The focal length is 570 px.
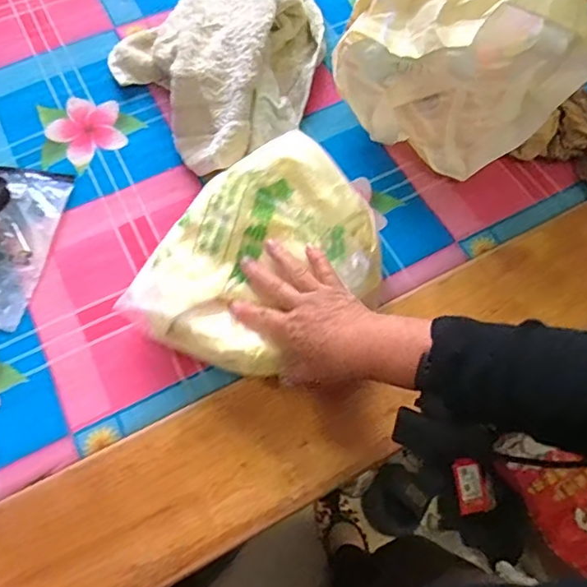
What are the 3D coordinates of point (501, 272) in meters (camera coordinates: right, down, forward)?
(0.236, -0.025, 0.648)

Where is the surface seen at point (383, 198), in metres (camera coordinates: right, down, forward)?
(0.109, -0.115, 0.682)

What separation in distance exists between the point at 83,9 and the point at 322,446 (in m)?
0.663

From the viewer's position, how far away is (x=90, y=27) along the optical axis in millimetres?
757

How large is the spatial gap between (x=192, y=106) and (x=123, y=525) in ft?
1.453

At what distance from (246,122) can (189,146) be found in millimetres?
77

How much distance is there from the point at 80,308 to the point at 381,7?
472mm

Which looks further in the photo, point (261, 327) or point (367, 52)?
point (367, 52)

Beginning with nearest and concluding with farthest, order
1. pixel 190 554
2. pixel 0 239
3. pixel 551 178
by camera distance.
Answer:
pixel 190 554 < pixel 0 239 < pixel 551 178

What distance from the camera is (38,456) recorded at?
55.0 cm

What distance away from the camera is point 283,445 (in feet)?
1.831

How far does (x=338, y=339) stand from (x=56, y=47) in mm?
579

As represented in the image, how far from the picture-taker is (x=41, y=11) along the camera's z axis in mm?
756

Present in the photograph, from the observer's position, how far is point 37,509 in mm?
522

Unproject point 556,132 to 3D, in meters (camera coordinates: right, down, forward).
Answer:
(0.330, -0.202, 0.705)

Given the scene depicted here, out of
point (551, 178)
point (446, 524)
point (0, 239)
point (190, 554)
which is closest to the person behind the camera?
point (190, 554)

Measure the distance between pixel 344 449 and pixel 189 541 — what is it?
16.2cm

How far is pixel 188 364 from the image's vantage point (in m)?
0.587

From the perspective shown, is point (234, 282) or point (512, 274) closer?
point (234, 282)

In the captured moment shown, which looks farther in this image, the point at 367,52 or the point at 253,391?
the point at 367,52

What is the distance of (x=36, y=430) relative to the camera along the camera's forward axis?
0.561 metres

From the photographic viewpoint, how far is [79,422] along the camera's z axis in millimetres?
562

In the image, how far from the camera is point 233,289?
0.565 metres
